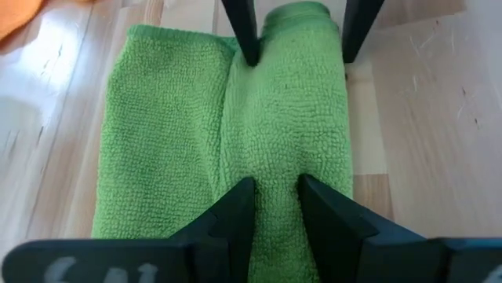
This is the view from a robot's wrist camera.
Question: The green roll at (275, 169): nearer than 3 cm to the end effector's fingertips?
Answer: yes

